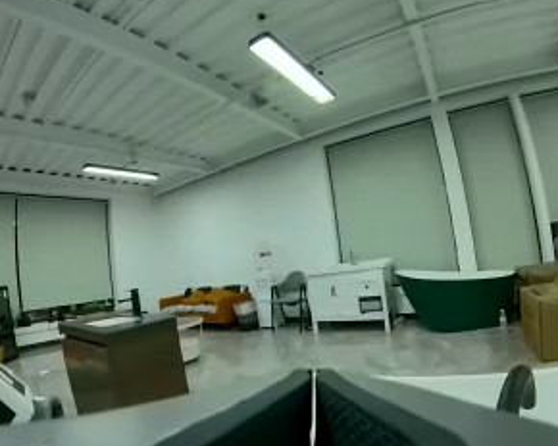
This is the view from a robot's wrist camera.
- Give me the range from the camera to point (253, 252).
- Looking through the camera, point (253, 252) is about 16 feet away.
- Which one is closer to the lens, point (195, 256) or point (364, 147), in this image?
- Of point (195, 256) and point (364, 147), the shallower in depth is point (364, 147).
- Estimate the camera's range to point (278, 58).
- In camera coordinates, point (278, 58) has a depth of 7 feet.
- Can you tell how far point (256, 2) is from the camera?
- From where the picture was taken, point (256, 2) is about 6 feet away.
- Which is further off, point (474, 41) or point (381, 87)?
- Of point (474, 41) and point (381, 87), the camera is farther from point (381, 87).
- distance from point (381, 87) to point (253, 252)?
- The distance separating point (381, 87) and point (253, 252) is roughly 10 feet.
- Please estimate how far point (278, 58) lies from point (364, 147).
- A string stretched from point (278, 58) to point (364, 147) would measure 7 feet.
